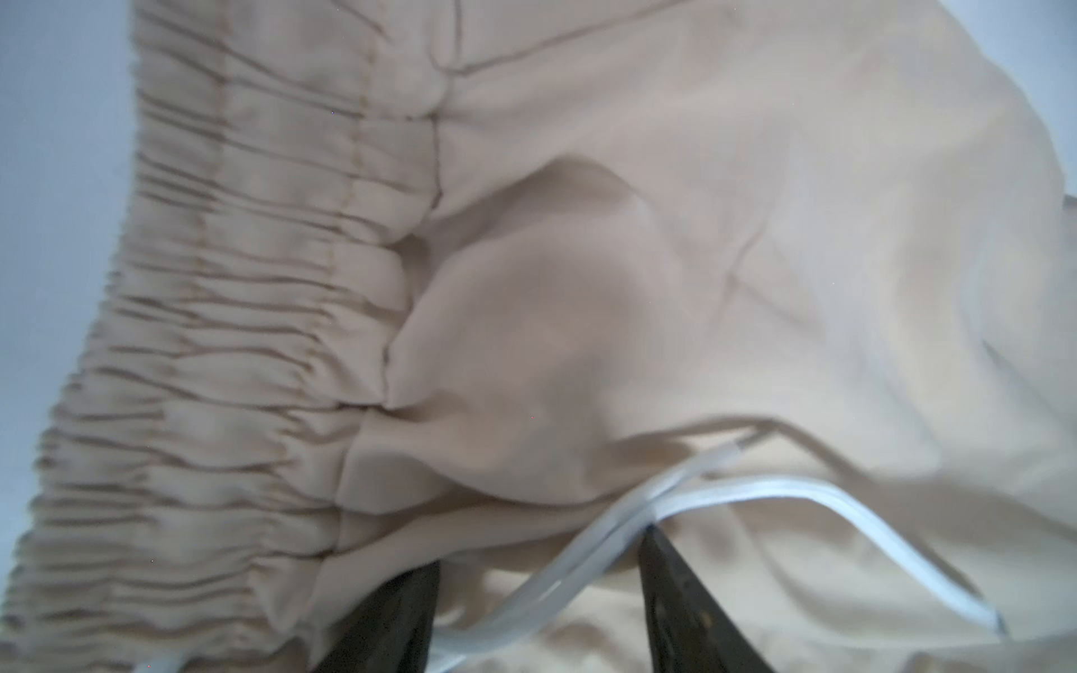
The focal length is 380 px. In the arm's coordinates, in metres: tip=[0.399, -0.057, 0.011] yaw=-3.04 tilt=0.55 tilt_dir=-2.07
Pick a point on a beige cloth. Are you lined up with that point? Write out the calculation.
Beige cloth: at (473, 227)
Spot straight below the gripper: (533, 547)
Gap right in the picture ~ -0.016 m
Gap up in the picture ~ 0.072 m
Picture right, in the arm's axes = (cos(yaw), sin(yaw)) = (cos(-3.04), sin(-3.04)) = (-0.995, -0.101)
Picture up, in the arm's axes = (-sin(yaw), cos(yaw)) = (0.101, -0.995)
Move = gap right * picture right + gap up * picture up = -0.016 * (-0.995, -0.101) + 0.072 * (0.101, -0.995) = (0.023, -0.070) m
Goal = tip + move = (0.399, -0.057) + (0.023, -0.070) = (0.422, -0.127) m
Distance to move = sqrt(0.023**2 + (-0.070)**2) = 0.074 m
Lined up (within 0.02 m)? 0.074 >= 0.02, so no
